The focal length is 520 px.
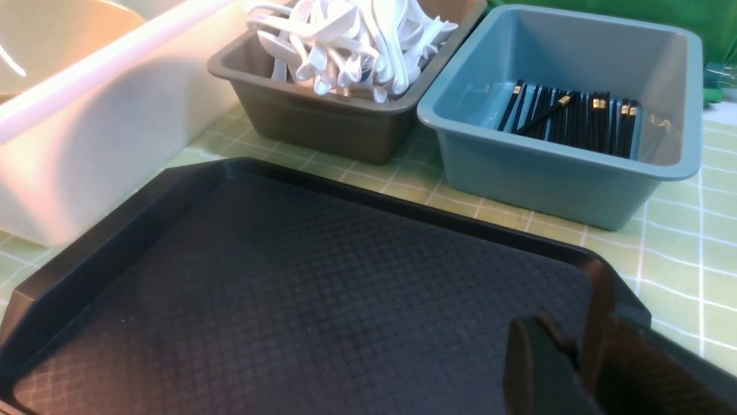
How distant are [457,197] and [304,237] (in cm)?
14.9

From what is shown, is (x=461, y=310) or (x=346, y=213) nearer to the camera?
(x=461, y=310)

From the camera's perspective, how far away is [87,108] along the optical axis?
43.1 centimetres

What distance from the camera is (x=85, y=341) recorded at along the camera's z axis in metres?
0.39

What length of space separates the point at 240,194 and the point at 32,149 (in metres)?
0.17

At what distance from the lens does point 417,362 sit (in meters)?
0.36

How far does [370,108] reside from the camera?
46.3 cm

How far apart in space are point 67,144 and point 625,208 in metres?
0.45

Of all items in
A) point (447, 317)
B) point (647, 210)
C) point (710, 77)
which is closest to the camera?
point (447, 317)

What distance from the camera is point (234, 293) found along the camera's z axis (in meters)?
0.42

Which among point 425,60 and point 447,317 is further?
point 425,60

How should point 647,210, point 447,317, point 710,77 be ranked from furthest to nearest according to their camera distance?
1. point 710,77
2. point 647,210
3. point 447,317

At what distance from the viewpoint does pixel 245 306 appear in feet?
1.33

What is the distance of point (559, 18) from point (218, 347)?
0.48 meters

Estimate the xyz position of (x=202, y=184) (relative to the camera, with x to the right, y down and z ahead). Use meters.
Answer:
(-0.160, -0.022, 0.509)

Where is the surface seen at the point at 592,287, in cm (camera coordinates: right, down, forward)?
(17.1, 6.1, 39.6)

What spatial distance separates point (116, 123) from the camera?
1.546 ft

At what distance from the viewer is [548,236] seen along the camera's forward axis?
1.463 ft

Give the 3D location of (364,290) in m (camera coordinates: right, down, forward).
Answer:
(-0.003, 0.065, 0.409)

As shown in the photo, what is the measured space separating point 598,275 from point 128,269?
381mm

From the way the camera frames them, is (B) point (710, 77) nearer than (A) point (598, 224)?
No

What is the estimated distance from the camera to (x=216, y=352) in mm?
376

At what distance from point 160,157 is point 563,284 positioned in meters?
0.41
